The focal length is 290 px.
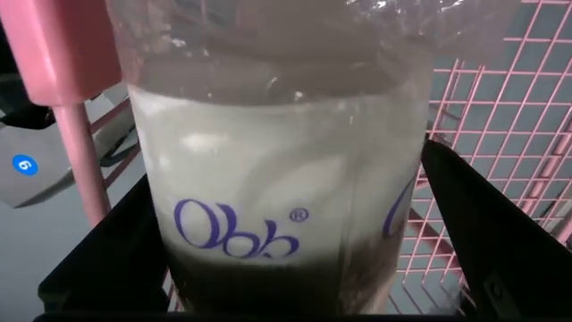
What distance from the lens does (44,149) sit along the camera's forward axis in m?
0.627

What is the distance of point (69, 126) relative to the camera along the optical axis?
0.300 ft

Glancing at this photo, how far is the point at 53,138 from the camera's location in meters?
0.617

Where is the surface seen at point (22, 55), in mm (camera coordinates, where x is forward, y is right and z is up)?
(78, -67, 28)

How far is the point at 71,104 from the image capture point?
87 mm

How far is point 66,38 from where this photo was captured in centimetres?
8.0

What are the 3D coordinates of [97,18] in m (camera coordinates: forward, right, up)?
(0.090, -0.056, 0.044)

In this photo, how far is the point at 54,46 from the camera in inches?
3.09

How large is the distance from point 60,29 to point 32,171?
0.756 meters

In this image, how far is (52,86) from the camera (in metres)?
0.082

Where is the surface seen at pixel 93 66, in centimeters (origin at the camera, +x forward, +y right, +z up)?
(9.1, -5.7, 2.9)

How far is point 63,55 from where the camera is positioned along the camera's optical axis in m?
0.081

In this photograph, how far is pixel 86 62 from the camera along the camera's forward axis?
8.8cm
